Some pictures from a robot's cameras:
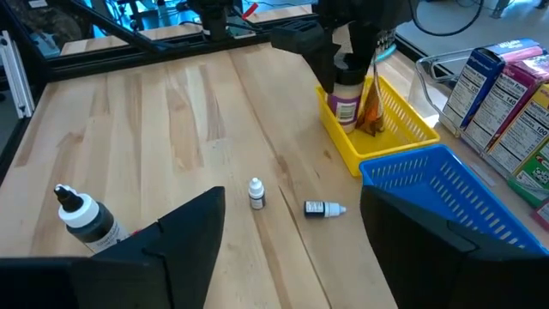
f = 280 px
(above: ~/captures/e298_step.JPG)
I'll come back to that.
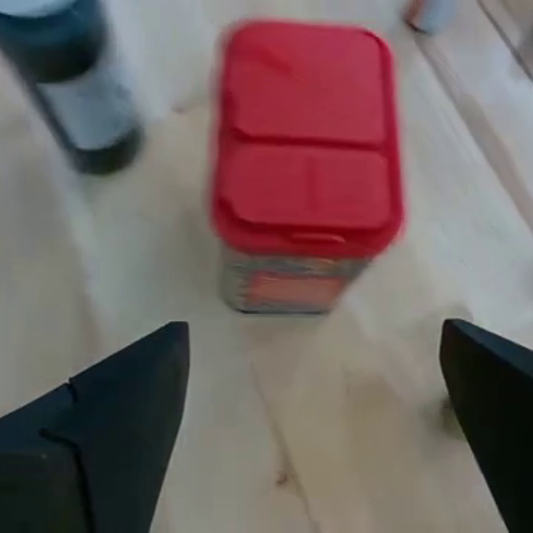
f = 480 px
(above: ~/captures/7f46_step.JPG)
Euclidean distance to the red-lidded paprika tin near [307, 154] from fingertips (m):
0.05
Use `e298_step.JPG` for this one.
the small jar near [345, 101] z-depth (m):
0.37
